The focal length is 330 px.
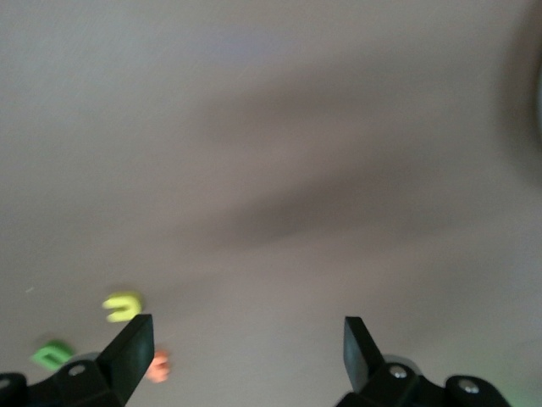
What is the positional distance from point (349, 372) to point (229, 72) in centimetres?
18.4

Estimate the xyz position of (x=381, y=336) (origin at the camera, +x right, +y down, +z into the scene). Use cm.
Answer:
(10.5, 12.8, 31.7)

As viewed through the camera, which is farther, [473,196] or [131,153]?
[473,196]

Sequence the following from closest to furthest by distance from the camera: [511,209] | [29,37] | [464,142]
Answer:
[29,37] < [464,142] < [511,209]

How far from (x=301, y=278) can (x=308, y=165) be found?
10.0 cm

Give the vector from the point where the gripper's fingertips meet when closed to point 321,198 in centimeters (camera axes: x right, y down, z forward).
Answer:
(4.8, -6.4, 8.9)

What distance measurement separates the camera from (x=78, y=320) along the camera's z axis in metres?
0.277

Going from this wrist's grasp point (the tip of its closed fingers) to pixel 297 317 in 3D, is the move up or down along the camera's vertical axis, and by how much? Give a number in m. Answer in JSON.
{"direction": "down", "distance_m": 0.043}

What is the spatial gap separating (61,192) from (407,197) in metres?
0.260

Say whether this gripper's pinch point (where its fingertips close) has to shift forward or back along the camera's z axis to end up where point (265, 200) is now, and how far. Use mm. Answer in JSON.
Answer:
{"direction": "forward", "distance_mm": 86}

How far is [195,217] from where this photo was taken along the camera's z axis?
0.819 ft

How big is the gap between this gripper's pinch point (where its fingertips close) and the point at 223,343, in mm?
158

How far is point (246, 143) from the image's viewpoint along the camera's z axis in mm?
231

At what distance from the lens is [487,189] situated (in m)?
0.262

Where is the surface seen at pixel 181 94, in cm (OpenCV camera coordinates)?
(-6.0, -7.2, 21.5)

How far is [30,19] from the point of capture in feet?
0.628

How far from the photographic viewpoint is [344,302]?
0.296m

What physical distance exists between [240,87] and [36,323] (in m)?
0.257

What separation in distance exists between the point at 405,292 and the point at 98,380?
0.866 feet

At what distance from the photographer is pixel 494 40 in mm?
218

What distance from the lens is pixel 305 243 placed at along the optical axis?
26.8cm

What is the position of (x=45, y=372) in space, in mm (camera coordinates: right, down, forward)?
(-207, 153, 295)

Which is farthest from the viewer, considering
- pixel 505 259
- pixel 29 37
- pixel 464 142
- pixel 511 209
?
pixel 505 259

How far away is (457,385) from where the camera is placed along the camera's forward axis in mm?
97

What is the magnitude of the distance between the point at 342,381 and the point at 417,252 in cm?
16.4

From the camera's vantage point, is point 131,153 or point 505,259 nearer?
point 131,153

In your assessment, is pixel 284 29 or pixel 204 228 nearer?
pixel 284 29
